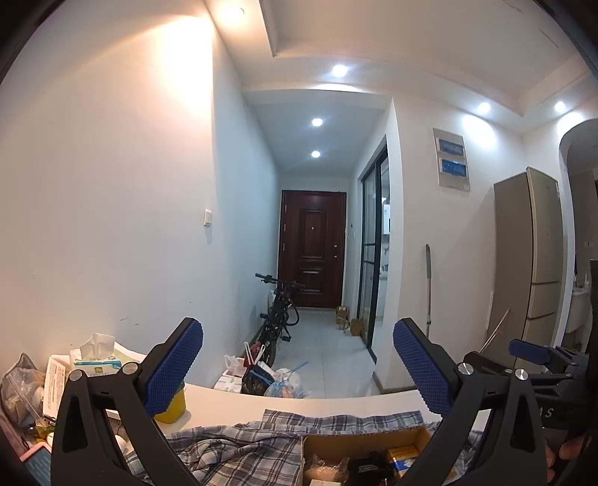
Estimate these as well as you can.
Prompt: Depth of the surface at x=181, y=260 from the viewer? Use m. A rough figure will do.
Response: 1.0 m.

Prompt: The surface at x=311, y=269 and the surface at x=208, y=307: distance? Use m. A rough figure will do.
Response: 3.0 m.

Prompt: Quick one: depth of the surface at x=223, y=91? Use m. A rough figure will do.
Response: 1.2 m.

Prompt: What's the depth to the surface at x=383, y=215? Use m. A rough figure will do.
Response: 2.4 m.

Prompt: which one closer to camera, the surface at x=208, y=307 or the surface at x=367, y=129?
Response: The surface at x=208, y=307.

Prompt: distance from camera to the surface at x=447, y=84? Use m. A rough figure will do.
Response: 1.2 m.

